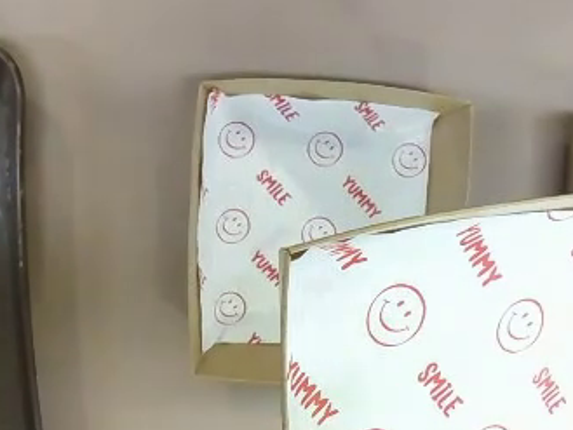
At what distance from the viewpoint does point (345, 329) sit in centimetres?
14.9

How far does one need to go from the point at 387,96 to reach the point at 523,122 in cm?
8.2

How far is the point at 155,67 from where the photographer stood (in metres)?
0.307

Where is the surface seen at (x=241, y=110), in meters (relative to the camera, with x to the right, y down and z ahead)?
(-0.022, -0.051, 0.306)

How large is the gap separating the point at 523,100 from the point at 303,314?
0.237 m

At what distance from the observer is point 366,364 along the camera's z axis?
0.499ft

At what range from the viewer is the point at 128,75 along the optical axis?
0.306 m

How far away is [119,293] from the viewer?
32.2cm

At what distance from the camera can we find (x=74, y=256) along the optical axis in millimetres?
317

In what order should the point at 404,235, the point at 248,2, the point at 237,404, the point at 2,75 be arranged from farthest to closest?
the point at 237,404 → the point at 248,2 → the point at 2,75 → the point at 404,235

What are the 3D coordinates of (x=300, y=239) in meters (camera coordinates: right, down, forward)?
(0.007, 0.013, 0.327)

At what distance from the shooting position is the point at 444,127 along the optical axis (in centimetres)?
31.4

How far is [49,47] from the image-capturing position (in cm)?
30.0

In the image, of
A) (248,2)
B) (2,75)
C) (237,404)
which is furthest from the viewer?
(237,404)

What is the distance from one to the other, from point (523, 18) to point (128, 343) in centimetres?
27.9

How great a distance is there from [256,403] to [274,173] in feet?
0.417

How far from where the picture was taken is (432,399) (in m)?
0.158

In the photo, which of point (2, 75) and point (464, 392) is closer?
point (464, 392)

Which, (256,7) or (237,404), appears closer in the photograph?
(256,7)

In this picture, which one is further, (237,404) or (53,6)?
(237,404)

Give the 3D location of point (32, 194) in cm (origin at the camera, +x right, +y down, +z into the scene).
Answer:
(-13.2, -1.3, 31.0)

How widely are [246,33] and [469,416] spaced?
219 millimetres

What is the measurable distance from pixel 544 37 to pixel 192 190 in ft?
0.681
